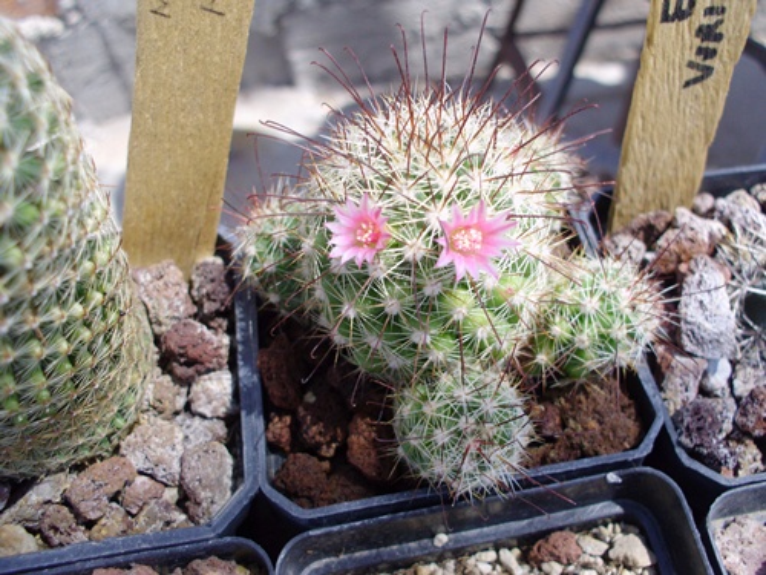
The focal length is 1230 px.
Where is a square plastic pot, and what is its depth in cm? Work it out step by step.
Location: (301, 520)
Edges: (242, 526), (659, 428)
Apparent size = √((659 − 242)² + (526 − 428)²) = 428 px
Physical size ≈ 7.3 cm
Distance from the camera = focal length × physical size ÷ apparent size = 1230 × 7.3 ÷ 428 = 21.0 cm
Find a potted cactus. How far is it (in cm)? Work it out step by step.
Location: (448, 279)
Edges: (333, 72), (563, 473)
Apparent size = √((563 − 333)² + (473 − 72)²) = 462 px
Physical size ≈ 7.3 cm
Distance from the camera = focal length × physical size ÷ apparent size = 1230 × 7.3 ÷ 462 = 19.4 cm
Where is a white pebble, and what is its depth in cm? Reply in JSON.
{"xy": [630, 551], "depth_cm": 20.9}
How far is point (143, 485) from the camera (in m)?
0.207
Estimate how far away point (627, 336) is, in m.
0.204
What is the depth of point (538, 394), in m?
0.218
